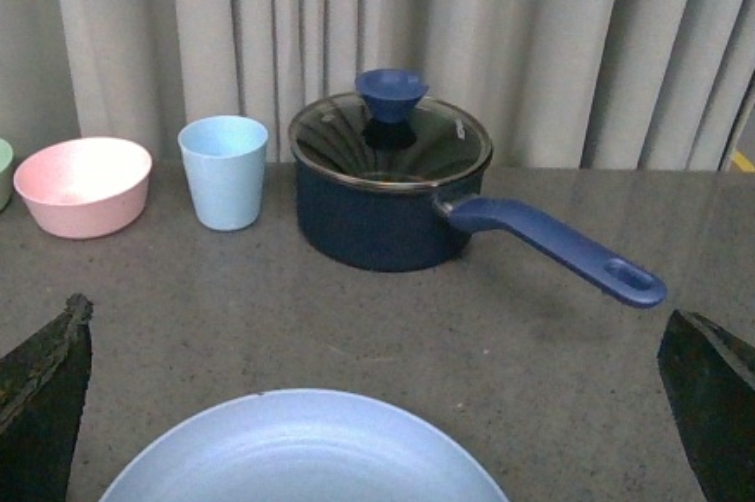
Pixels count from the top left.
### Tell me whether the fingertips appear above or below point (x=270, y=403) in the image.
above

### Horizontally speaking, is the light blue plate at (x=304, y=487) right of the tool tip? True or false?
false

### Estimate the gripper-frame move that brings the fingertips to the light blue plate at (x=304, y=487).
left: 0.5 in, down: 10.6 in and forward: 6.5 in

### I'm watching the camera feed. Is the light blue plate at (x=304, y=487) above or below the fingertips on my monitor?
below

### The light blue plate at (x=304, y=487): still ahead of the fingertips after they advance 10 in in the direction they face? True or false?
false

